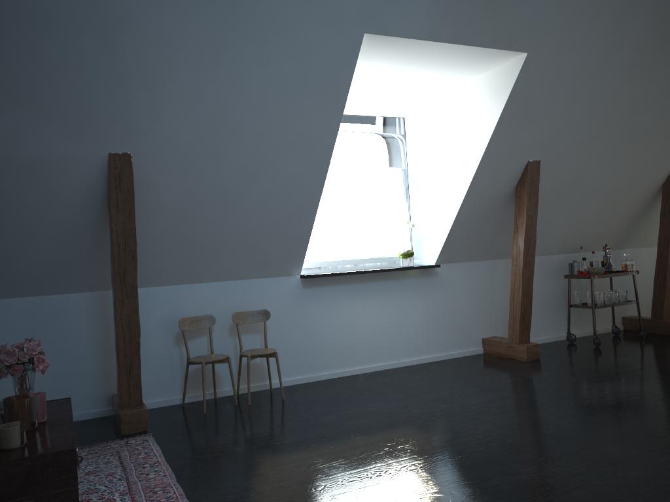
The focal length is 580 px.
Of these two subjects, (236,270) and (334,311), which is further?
(334,311)

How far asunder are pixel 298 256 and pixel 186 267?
952mm

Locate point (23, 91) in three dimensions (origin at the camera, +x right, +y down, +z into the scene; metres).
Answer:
(-1.78, -0.91, 3.31)

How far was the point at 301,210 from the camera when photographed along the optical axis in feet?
15.3

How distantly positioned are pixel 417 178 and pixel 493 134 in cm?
110

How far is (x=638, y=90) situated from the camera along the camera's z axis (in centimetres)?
524

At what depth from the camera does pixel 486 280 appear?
603 centimetres

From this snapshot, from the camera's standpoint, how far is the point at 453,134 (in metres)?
5.38

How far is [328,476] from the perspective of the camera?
296 centimetres

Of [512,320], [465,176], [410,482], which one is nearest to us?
[410,482]

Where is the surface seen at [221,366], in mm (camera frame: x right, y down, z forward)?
(-941, 958, 4812)

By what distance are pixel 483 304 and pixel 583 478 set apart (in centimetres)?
332

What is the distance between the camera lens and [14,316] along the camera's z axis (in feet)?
13.7

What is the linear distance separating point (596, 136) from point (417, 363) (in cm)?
273

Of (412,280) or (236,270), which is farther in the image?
(412,280)

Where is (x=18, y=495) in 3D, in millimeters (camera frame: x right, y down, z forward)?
(-1106, 857, 2029)

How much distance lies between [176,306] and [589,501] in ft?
10.7

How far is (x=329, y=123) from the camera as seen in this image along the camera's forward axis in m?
4.23

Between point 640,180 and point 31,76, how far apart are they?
5733mm

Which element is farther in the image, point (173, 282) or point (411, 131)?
point (411, 131)

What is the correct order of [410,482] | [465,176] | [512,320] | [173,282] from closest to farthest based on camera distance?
[410,482]
[173,282]
[465,176]
[512,320]

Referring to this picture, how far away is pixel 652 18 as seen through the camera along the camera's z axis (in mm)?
4748

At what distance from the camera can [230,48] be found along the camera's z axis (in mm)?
3596
